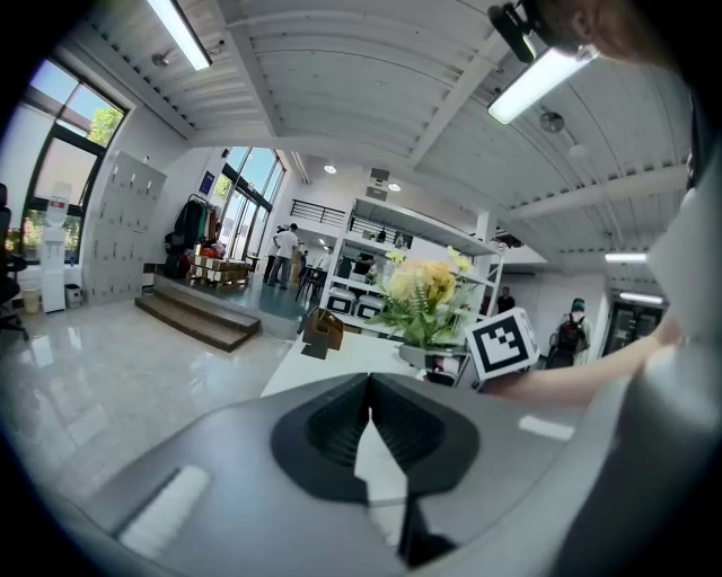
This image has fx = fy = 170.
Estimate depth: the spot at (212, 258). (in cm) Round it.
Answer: 225 cm
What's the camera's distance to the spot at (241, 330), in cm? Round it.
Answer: 171 cm
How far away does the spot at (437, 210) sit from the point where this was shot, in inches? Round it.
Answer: 245 in
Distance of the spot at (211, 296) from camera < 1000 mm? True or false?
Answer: false
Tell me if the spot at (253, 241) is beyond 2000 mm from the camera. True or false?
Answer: true
